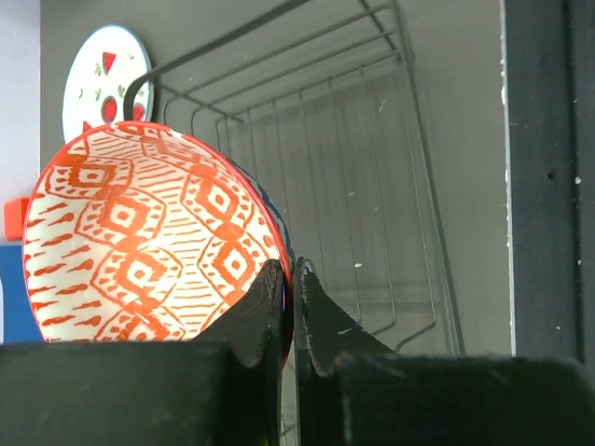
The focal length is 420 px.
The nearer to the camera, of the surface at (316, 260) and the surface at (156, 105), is the surface at (316, 260).
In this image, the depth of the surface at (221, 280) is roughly 19.6 centimeters.
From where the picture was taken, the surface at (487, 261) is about 30.5 centimeters away.
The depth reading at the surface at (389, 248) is 34.7 centimeters.
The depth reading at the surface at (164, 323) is 19.7 centimeters.
